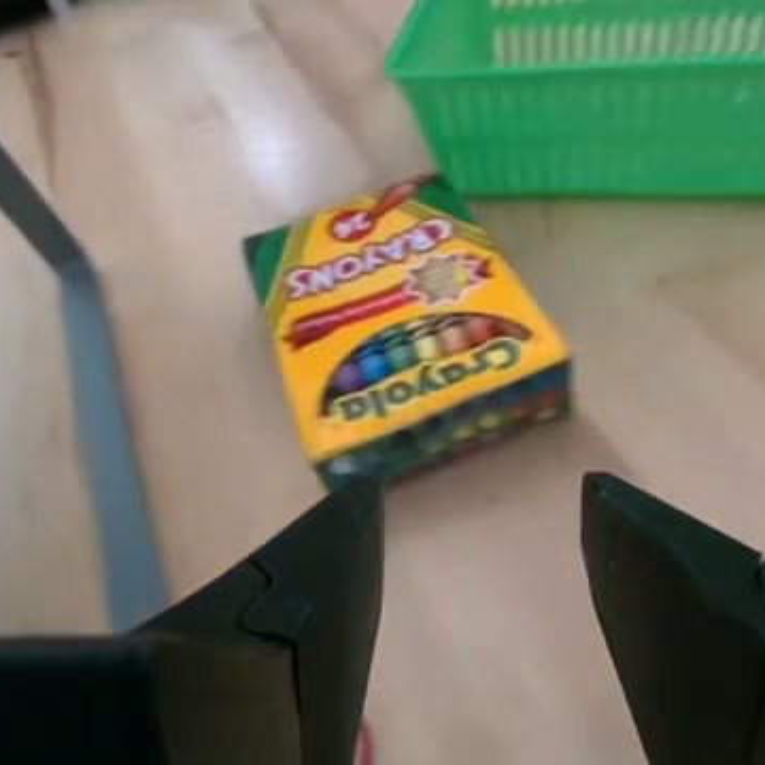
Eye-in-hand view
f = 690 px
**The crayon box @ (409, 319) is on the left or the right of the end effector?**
left

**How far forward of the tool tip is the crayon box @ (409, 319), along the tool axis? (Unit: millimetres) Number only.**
92

